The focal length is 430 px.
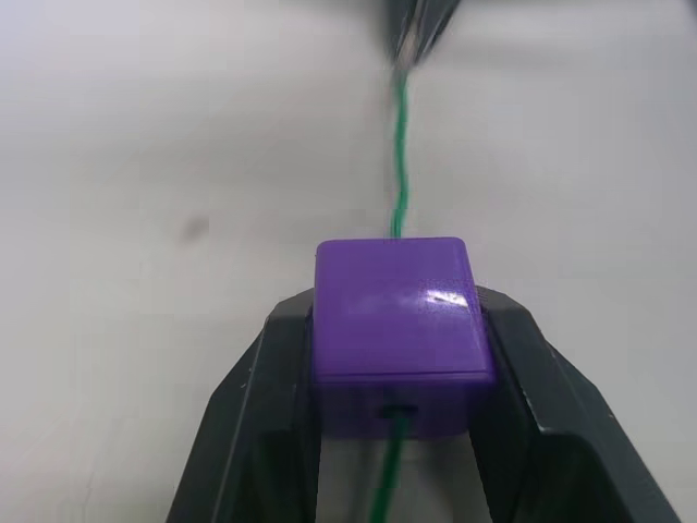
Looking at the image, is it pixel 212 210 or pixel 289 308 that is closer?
pixel 289 308

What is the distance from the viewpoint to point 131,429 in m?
0.091

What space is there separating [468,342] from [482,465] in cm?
2.4

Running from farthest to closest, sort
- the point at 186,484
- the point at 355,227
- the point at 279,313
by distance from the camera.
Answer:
the point at 355,227 > the point at 279,313 > the point at 186,484

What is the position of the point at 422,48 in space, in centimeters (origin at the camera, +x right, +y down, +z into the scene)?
(2.4, -6.9, 13.9)

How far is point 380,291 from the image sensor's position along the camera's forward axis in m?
0.075

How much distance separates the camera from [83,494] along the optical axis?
87mm

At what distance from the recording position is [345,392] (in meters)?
0.068

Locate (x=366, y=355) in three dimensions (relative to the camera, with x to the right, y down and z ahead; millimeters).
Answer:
(3, 15, 68)

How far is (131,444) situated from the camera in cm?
9.0

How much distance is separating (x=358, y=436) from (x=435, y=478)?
1.8cm

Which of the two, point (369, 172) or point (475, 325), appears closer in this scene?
point (475, 325)

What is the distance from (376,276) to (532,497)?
4.1 centimetres

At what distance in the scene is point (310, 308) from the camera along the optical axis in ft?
0.258

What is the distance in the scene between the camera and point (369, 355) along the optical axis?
68 millimetres

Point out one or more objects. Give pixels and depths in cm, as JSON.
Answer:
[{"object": "purple cube", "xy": [399, 317], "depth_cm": 7.2}]

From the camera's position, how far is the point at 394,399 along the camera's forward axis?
0.070 meters
